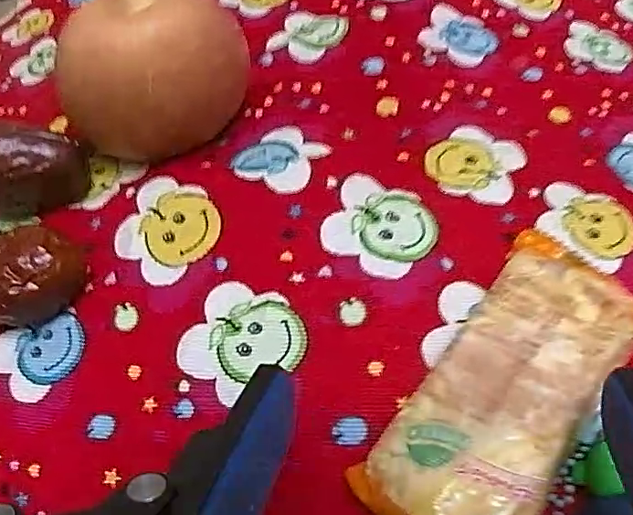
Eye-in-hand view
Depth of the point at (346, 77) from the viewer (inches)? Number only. 9.1
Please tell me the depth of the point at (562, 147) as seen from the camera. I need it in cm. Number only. 20.1
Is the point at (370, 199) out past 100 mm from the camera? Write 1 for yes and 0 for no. 1
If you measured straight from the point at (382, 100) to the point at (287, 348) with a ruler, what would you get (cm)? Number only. 11.4
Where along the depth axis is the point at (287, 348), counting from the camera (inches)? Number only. 6.3
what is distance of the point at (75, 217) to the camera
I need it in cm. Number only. 19.8
